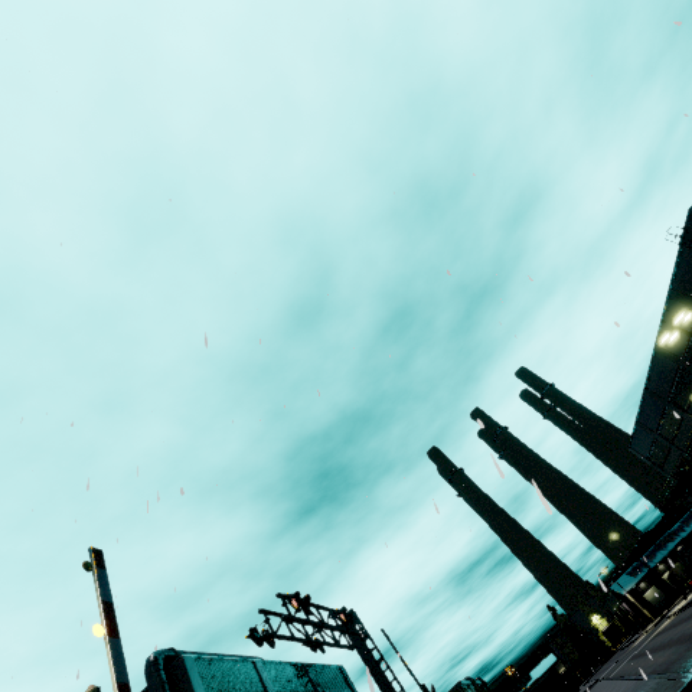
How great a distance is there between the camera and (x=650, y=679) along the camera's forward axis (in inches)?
887

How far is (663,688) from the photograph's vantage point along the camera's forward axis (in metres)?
17.7

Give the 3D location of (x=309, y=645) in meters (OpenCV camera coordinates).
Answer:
(-1.46, 11.66, 17.14)

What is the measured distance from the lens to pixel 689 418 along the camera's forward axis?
46.4m

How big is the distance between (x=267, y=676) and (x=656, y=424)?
47755 millimetres

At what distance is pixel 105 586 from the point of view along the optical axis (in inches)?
274

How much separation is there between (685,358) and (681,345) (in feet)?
5.53

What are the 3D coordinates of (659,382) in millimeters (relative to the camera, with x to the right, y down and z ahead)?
(31036, 3935, 46704)

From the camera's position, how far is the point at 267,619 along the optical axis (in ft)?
48.3

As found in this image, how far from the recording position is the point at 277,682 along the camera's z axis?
32231 mm

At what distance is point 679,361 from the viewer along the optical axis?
4182cm

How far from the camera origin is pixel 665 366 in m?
44.3

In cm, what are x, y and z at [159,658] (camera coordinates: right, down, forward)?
(-1081, 1809, 2519)

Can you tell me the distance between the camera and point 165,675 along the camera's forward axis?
24619 mm
